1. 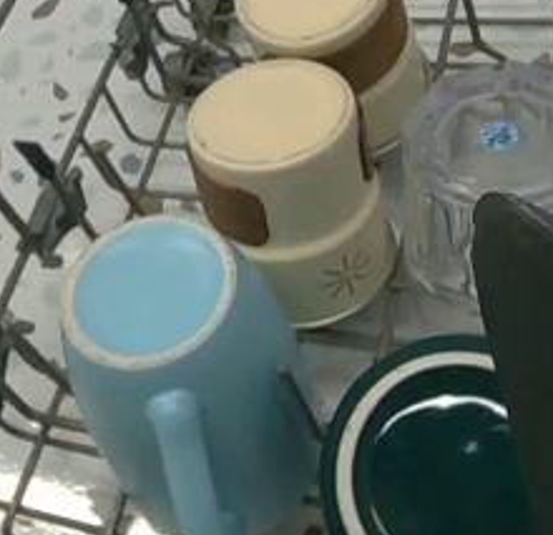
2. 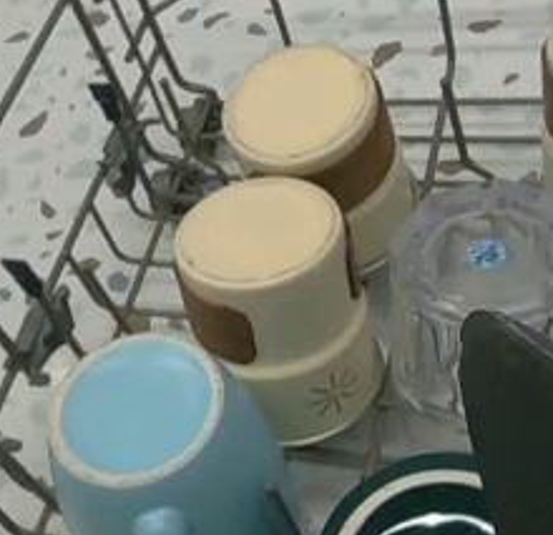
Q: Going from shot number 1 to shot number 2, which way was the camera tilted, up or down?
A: up
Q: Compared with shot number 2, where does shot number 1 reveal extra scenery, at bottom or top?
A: bottom
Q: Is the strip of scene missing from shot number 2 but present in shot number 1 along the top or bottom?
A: bottom
